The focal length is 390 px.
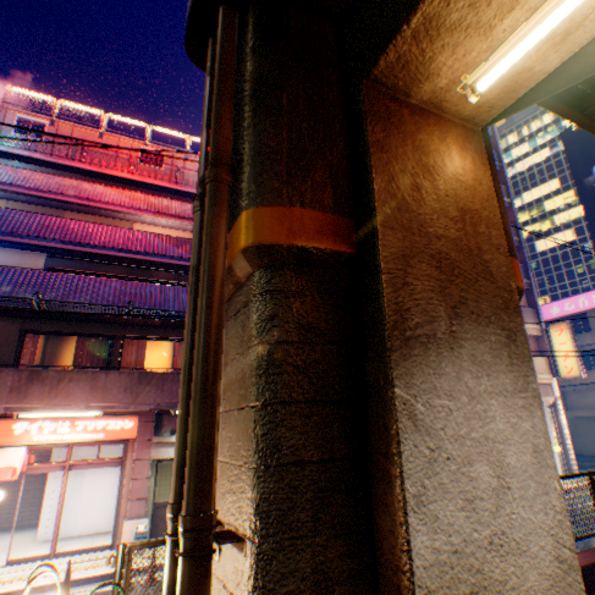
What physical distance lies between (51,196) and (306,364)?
19.5 m

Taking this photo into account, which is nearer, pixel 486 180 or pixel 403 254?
pixel 403 254

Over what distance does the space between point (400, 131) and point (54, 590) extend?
13.4 meters

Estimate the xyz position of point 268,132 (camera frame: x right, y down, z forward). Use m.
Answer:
(-0.24, -1.43, 3.33)

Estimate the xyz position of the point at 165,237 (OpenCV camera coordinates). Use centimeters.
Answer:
(-605, -284, 1845)

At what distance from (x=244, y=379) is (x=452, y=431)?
1.54 metres

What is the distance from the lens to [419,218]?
321 cm

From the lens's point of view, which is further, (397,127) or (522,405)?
(397,127)

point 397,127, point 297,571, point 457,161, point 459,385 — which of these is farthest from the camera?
point 457,161

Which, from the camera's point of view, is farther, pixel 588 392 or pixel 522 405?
pixel 588 392

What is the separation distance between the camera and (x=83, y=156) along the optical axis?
22.2m

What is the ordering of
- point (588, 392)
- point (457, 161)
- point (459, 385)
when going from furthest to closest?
point (588, 392) > point (457, 161) > point (459, 385)

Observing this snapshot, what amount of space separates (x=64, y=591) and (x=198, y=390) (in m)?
10.7

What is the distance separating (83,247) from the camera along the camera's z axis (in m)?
16.1

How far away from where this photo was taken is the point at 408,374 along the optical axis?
2.69 meters

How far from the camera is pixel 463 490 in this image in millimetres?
2602

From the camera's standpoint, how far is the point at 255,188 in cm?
318

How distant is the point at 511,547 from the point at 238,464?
1.94m

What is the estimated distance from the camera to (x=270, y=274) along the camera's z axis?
9.90 ft

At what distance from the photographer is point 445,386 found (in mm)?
2795

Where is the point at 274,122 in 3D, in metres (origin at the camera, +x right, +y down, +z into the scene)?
(-0.19, -1.53, 3.36)

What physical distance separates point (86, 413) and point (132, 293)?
4.26 m

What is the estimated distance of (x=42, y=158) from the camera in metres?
20.3
